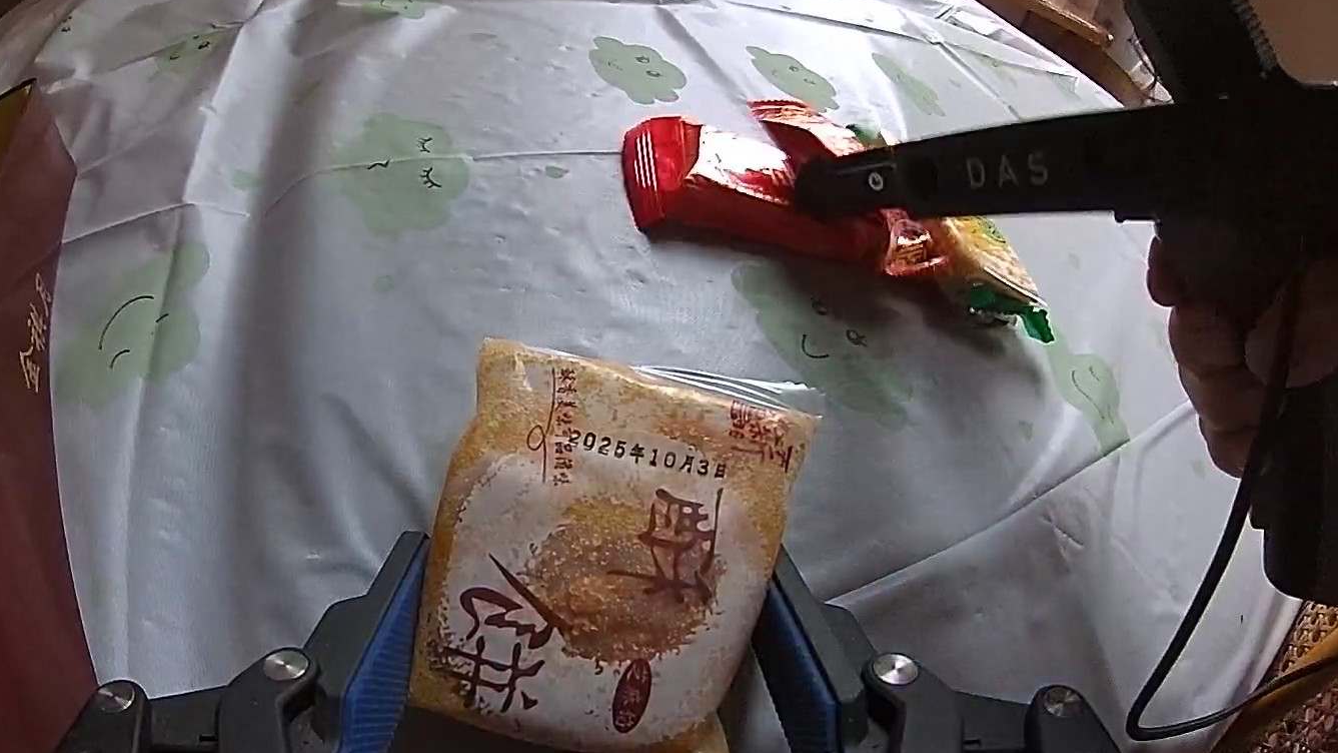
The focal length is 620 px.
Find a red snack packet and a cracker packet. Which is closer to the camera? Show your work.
Red snack packet: pixel (689, 172), depth ≈ 19.0 cm
Cracker packet: pixel (610, 516), depth ≈ 10.4 cm
Depths: 10.4 < 19.0
Answer: cracker packet
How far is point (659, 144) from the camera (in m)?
0.208
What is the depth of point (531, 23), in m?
0.278
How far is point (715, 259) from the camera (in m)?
0.188
